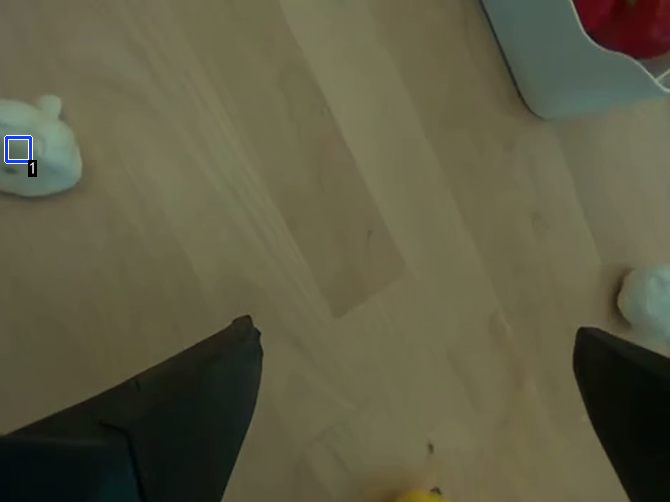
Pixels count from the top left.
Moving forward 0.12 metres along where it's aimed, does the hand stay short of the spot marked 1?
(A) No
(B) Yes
A
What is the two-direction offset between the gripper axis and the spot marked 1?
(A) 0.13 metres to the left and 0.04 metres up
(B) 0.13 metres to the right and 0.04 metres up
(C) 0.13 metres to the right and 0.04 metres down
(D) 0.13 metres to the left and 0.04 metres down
A
